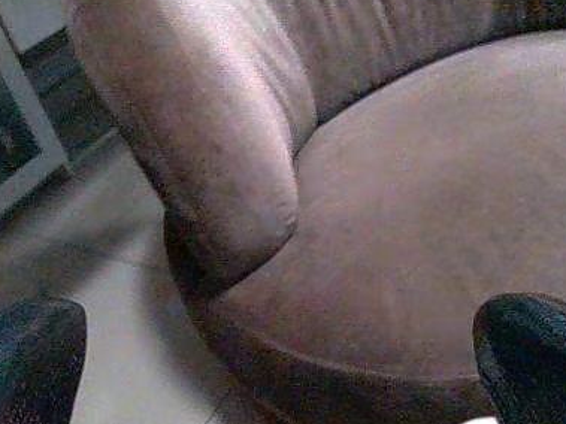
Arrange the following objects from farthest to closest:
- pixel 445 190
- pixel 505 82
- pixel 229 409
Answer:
pixel 229 409, pixel 505 82, pixel 445 190

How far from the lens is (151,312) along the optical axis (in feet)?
3.70

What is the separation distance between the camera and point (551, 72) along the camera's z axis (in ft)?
2.38

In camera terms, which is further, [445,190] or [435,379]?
[445,190]

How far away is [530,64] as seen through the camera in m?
0.76

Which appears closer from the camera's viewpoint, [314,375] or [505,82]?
[314,375]

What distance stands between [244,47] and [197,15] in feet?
0.28

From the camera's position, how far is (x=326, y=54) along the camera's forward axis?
31.05 inches

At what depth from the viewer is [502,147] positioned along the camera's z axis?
2.032ft

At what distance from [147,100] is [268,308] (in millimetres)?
218

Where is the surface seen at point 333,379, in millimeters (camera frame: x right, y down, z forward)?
(44, 147, 530)

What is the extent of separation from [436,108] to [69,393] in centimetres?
69.2

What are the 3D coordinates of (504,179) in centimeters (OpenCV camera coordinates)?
(19.8, -2.8, 57.7)

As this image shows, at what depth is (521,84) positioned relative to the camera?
0.72 metres

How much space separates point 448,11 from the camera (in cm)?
85.6

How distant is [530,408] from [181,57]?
0.48 meters

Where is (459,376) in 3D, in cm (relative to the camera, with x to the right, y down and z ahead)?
(13.6, 12.8, 47.7)

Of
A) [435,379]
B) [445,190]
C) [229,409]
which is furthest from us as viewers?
[229,409]

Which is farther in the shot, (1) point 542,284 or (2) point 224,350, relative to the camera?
(2) point 224,350

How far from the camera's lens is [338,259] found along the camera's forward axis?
576mm

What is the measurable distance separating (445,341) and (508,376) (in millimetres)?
413

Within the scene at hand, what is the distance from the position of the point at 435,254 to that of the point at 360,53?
1.206ft

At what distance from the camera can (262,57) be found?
68.9 cm
